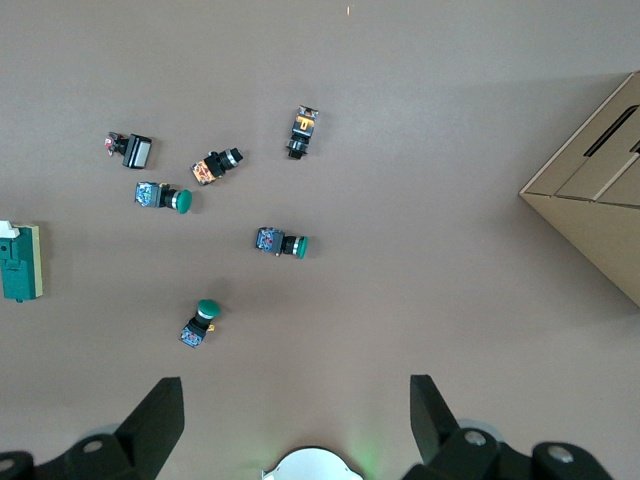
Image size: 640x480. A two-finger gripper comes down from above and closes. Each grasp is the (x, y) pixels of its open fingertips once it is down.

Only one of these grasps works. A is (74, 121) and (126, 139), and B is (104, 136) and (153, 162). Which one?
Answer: B

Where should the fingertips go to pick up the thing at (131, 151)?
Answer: [[109, 162], [155, 133]]

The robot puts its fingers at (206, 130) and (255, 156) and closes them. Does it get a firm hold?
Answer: No

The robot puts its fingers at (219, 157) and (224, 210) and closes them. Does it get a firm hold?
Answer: No

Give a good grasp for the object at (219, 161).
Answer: [[208, 149], [231, 178]]

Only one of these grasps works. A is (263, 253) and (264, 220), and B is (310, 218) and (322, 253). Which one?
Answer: A

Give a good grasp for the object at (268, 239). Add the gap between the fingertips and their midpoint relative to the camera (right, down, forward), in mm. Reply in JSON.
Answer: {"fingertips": [[279, 256], [286, 224]], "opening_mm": 55, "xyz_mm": [-63, -1, 628]}

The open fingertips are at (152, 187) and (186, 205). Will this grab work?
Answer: No

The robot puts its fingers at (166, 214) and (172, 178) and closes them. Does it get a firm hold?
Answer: Yes

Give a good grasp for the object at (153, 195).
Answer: [[164, 213], [169, 178]]

